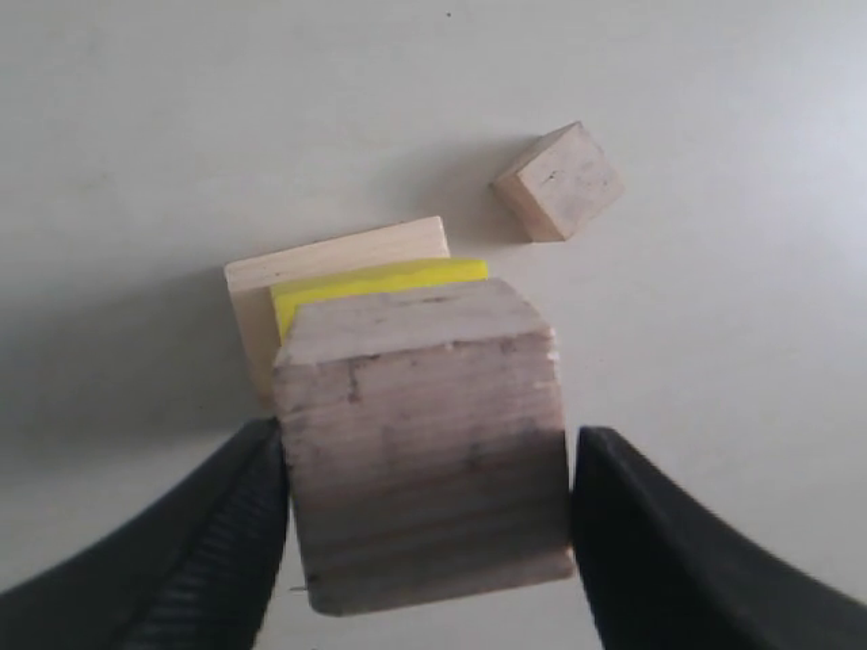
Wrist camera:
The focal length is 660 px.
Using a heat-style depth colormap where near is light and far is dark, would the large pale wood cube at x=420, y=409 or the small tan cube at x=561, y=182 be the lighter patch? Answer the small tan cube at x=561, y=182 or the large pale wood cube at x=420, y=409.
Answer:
the large pale wood cube
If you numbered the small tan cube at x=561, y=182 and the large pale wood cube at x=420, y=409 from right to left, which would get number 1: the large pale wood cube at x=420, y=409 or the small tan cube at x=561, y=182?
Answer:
the small tan cube
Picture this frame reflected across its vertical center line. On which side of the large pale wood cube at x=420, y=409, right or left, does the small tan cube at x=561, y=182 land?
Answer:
left
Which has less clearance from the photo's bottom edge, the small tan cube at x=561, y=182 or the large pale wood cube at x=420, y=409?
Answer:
the large pale wood cube
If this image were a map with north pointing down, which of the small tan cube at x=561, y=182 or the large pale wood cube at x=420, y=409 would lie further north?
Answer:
the large pale wood cube
